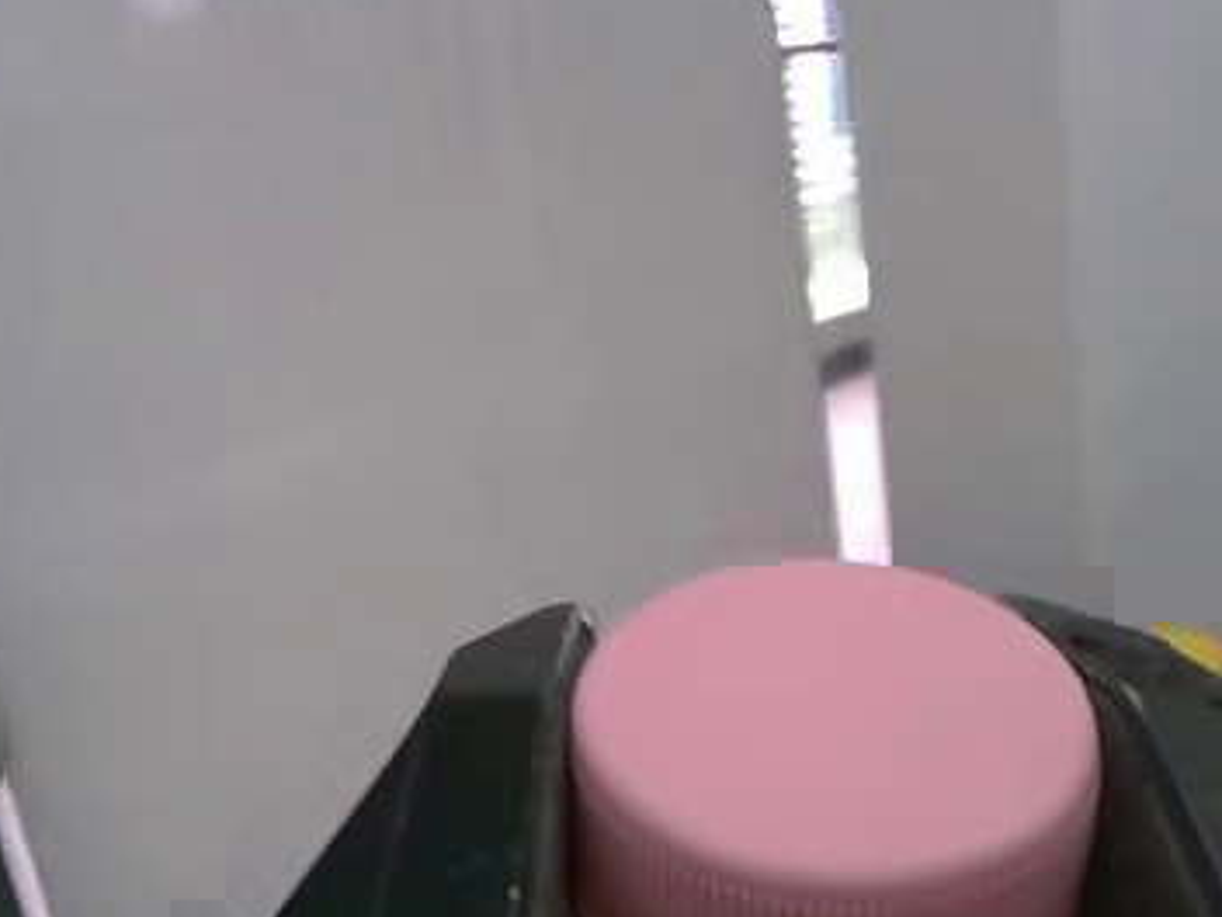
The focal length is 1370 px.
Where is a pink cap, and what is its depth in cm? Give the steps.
Position in the image: (834, 762)
Edges: (578, 837), (1088, 837)
Size in pixels = 1088 − 578 = 510 px
True size ≈ 2.7 cm
Depth = focal length × true size / size in pixels = 1370 × 2.7 / 510 = 7.3 cm
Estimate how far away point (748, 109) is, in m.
0.868
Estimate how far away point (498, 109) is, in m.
0.732
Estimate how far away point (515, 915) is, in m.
0.063
